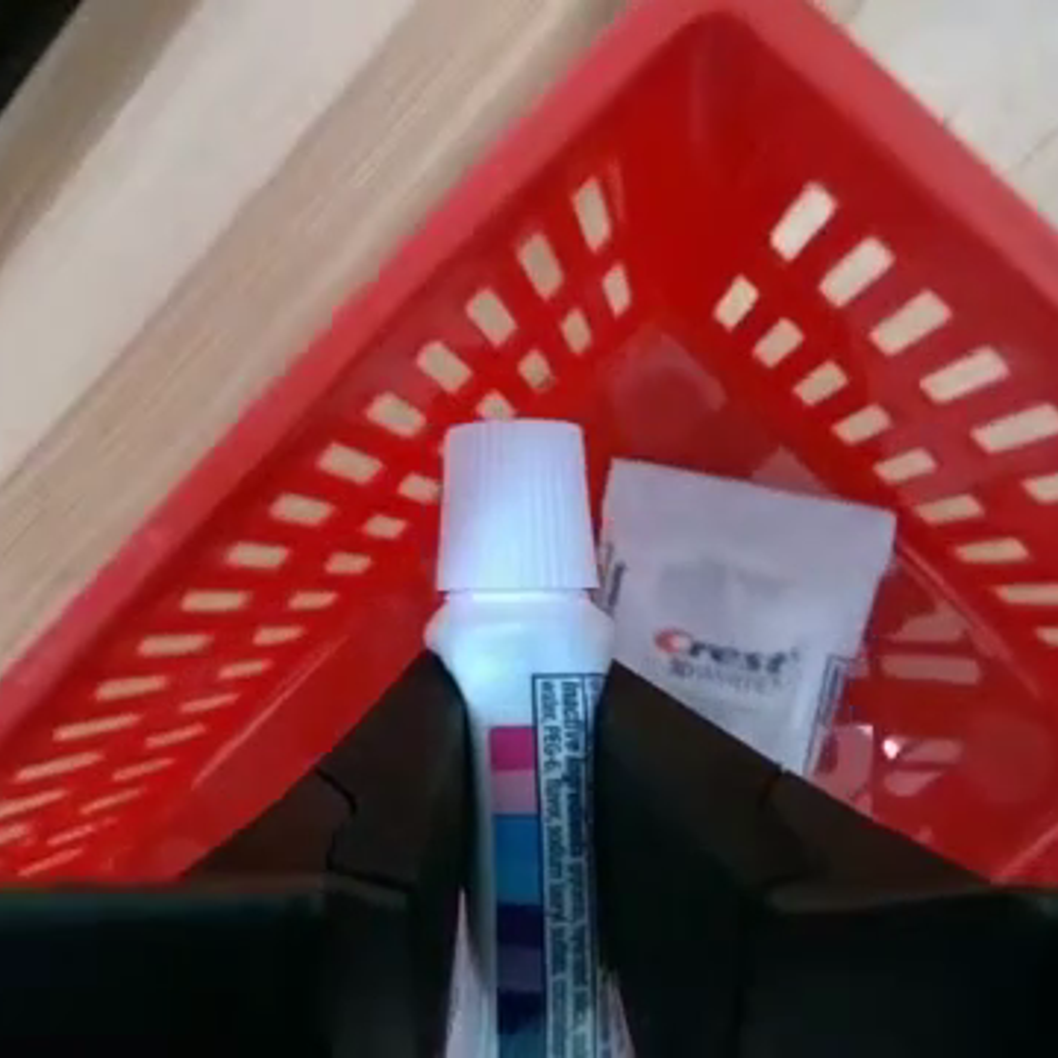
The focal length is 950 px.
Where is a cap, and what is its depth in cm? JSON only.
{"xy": [515, 512], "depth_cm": 9.9}
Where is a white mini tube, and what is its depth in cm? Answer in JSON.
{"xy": [521, 636], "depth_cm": 9.3}
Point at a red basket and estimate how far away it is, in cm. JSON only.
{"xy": [730, 274], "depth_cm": 10.8}
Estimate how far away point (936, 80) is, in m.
0.124
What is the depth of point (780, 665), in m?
0.123
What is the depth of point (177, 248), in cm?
14.5
